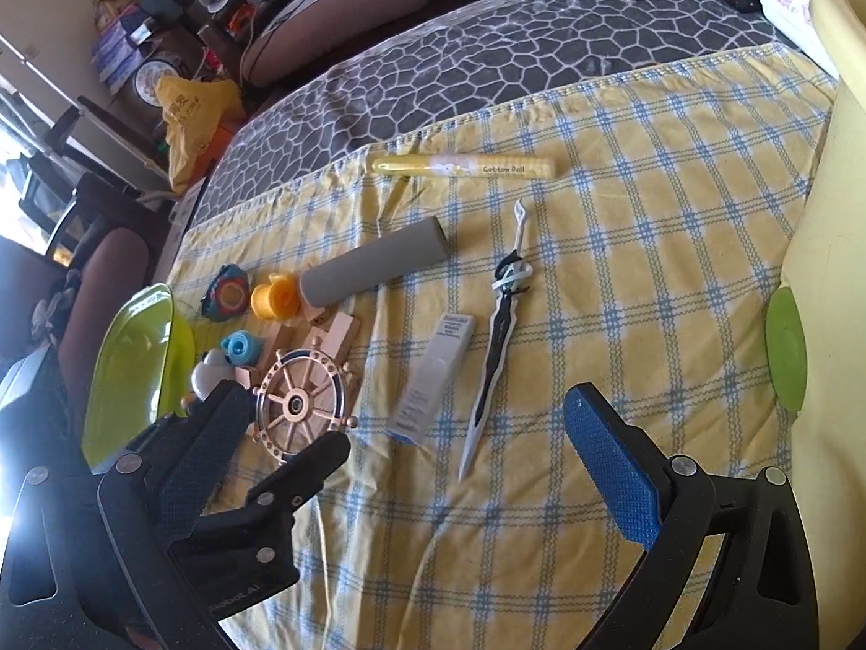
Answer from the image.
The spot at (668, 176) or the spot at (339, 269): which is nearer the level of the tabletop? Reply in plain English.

The one that's lower is the spot at (668, 176).

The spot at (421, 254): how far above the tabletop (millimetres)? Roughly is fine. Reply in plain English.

Measured up from the tabletop, the spot at (421, 254) is at 16 millimetres.

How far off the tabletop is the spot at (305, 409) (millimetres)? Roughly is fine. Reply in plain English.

The spot at (305, 409) is 15 millimetres above the tabletop.

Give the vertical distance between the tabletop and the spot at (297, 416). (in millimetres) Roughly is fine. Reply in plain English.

Measured up from the tabletop, the spot at (297, 416) is at 16 millimetres.

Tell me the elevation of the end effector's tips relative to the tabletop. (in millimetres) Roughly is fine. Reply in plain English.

To bring its tips level with the tabletop, the hand must descend 73 millimetres.

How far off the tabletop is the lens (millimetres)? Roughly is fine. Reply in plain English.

The camera is 187 millimetres above the tabletop.

